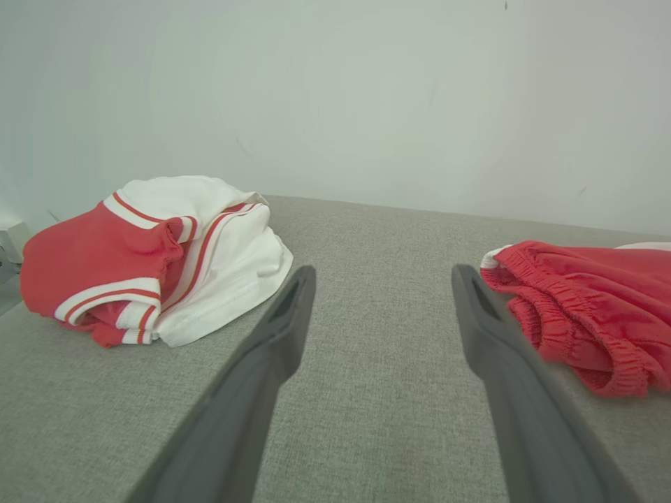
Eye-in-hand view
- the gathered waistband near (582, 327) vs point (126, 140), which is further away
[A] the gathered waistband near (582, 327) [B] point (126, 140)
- B
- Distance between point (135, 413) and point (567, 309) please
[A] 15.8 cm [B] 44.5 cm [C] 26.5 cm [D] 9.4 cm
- C
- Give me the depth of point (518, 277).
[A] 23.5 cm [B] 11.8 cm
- A
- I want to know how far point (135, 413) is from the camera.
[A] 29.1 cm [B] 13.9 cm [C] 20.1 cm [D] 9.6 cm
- C
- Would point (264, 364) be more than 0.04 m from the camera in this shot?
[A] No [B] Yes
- B
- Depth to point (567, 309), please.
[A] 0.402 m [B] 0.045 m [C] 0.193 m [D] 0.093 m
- C
